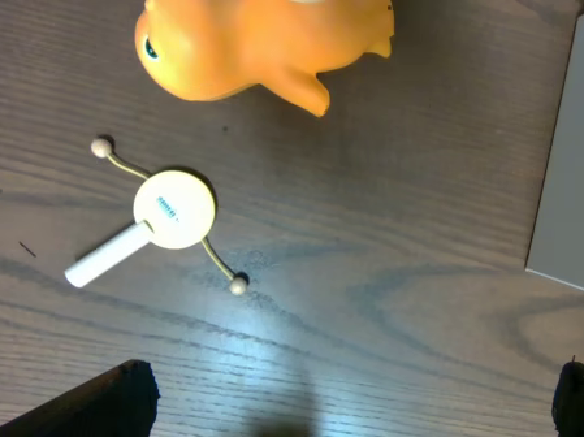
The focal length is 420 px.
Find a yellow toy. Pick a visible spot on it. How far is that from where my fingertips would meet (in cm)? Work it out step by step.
Where the fingertips would meet: pixel (344, 384), depth ~ 9.5 cm
Yellow toy: pixel (220, 46), depth ~ 21.5 cm
Ahead = object depth - fingertip depth = 21.5 - 9.5 = 12.0 cm
Right of the fingertips ~ -6.5 cm
Down from the fingertips ~ -13.0 cm
Total distance = sqrt(ahead**2 + right**2 + down**2) = sqrt(12.0**2 + (-6.5)**2 + (-13.0)**2) = 18.8 cm
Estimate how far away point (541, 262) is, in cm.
30.0
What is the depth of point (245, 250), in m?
0.287
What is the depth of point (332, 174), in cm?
28.9
